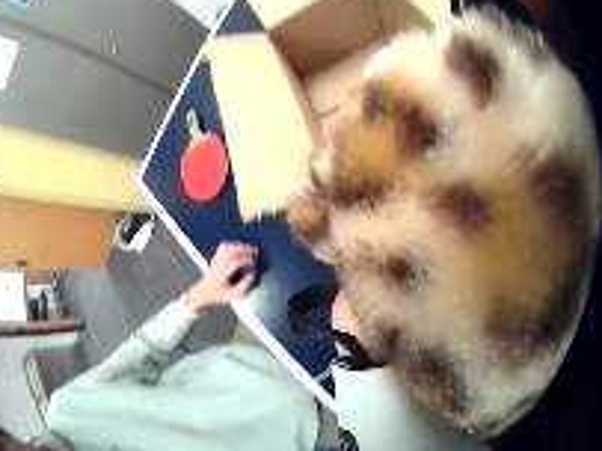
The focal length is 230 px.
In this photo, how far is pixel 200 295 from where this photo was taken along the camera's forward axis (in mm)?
446

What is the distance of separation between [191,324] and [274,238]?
0.890ft

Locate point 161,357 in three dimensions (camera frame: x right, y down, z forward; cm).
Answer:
(-28.2, 32.2, 43.1)

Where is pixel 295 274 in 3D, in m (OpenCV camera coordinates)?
(-0.008, 0.092, 0.447)

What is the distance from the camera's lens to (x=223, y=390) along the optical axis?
15.24 inches

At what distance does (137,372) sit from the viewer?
36.3cm

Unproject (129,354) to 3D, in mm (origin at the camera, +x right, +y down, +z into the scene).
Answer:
(-336, 309, 380)

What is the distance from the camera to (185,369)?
0.436 metres

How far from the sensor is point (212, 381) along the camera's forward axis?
15.93 inches

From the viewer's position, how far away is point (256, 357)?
503 mm

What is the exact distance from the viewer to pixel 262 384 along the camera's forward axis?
42.5 centimetres

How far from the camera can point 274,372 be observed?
0.470m

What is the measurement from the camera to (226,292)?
0.439m
